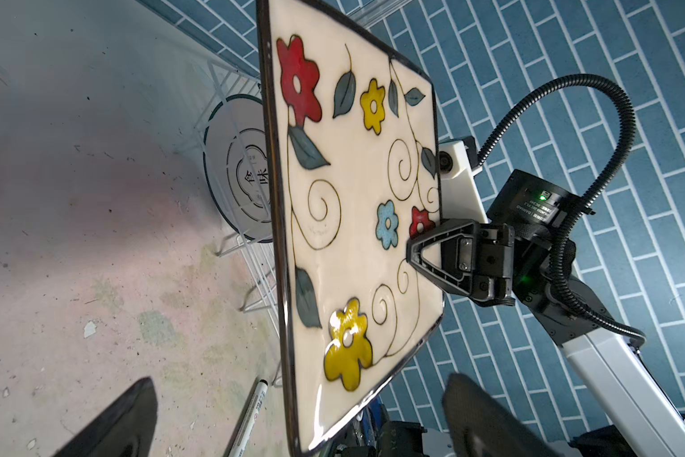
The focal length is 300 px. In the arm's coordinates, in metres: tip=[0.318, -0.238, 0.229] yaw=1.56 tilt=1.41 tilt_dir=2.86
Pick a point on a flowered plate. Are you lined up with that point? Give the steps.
Flowered plate: pixel (347, 209)
Where the gripper would land, going straight down: left of the picture
Offset right in the picture ~ 0.029 m
Offset up in the picture ~ 0.093 m
Picture right, in the arm's axes = (cos(yaw), sin(yaw)) = (cos(1.56), sin(1.56)) = (0.011, 1.000)
Picture up, in the arm's axes = (-sin(yaw), cos(yaw)) = (-1.000, 0.011)
Move = offset right * picture right + offset up * picture up = 0.029 * (0.011, 1.000) + 0.093 * (-1.000, 0.011) = (-0.093, 0.030) m
Goal = tip + move = (0.318, -0.238) + (-0.093, 0.030) = (0.225, -0.208) m
Distance to move = sqrt((-0.093)**2 + 0.030**2) = 0.098 m
Lined up (within 0.02 m)? 0.098 >= 0.02, so no
